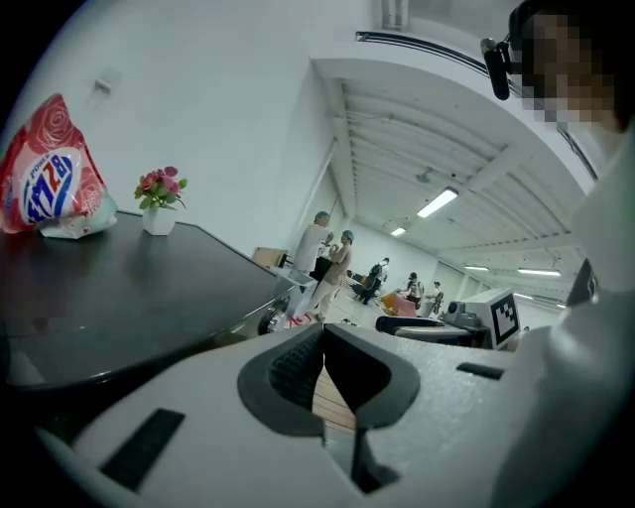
Estimate the camera's range to pixel (398,302). Answer in m. 3.1
Measure pixel (279,186) to pixel (201,235), straight line. Answer in m. 1.0
camera to pixel (279,186) distance pls
Answer in m. 1.3
Please report the distance between the lens and pixel (423,269). Answer in m. 3.9
Quick one: depth of pixel (201,235) in m? 0.4
How far does pixel (423,269) sit from pixel (398,302) in m? 1.7
what is distance of pixel (415,226) to the camera
Answer in m. 3.7
